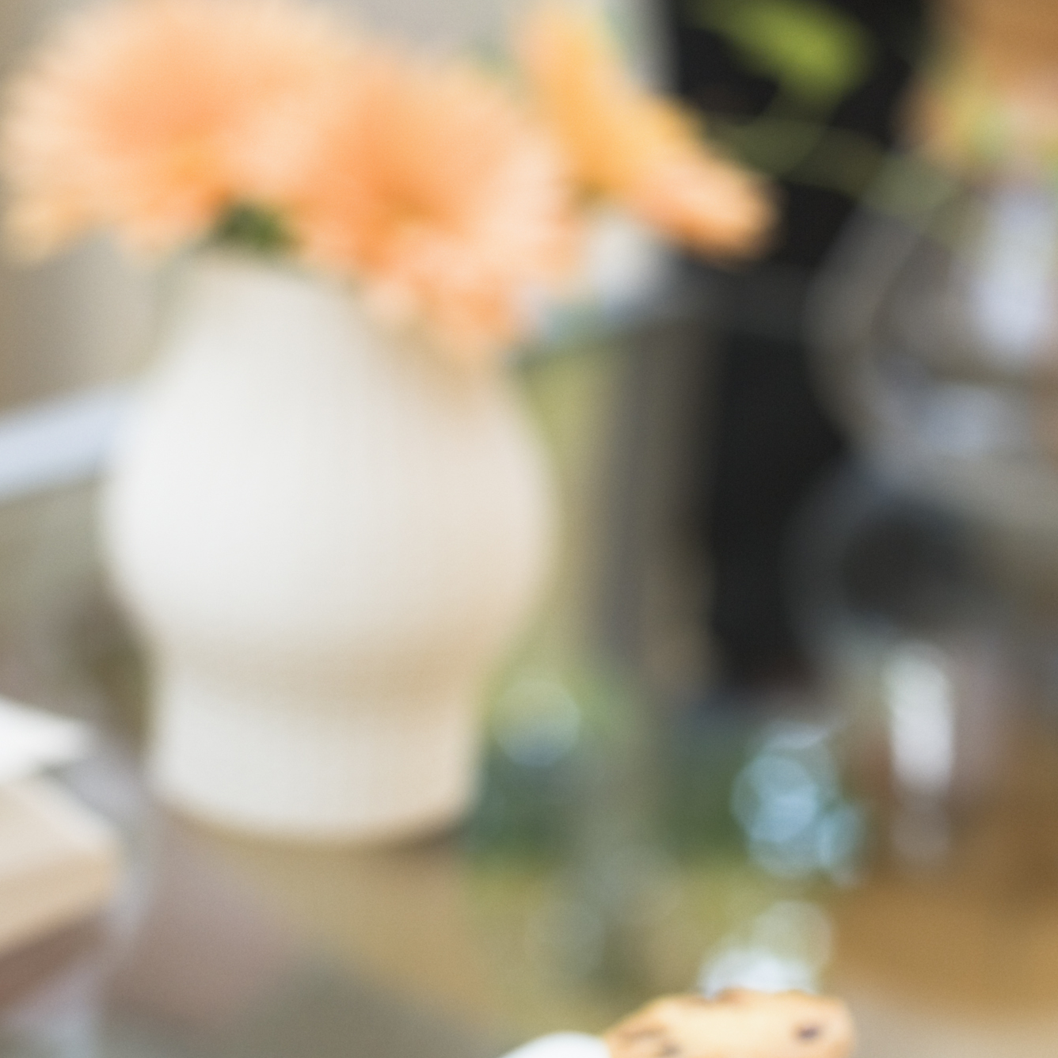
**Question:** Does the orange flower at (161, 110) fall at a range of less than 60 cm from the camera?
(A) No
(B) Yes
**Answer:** (A) No

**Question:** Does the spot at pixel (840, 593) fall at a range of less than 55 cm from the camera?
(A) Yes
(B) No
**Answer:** (B) No

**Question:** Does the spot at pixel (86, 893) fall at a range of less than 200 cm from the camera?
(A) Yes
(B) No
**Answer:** (A) Yes

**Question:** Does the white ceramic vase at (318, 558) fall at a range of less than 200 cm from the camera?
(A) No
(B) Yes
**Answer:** (B) Yes

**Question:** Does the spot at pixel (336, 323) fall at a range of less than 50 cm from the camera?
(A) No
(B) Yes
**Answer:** (A) No

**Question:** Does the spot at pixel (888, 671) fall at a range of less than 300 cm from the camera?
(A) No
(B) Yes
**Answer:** (B) Yes

